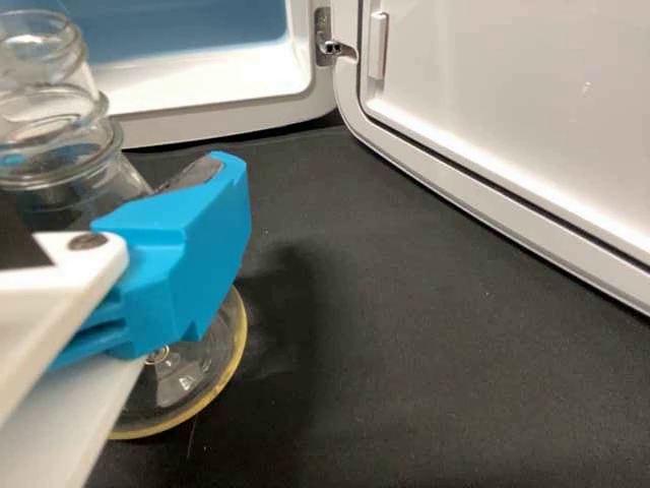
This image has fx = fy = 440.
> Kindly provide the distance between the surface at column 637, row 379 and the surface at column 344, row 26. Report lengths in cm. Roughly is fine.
22
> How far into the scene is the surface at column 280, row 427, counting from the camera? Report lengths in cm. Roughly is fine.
16
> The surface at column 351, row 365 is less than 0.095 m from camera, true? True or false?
false
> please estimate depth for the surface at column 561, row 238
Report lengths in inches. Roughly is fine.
8
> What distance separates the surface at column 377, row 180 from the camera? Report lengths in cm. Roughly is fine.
27
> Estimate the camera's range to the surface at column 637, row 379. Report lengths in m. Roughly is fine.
0.17
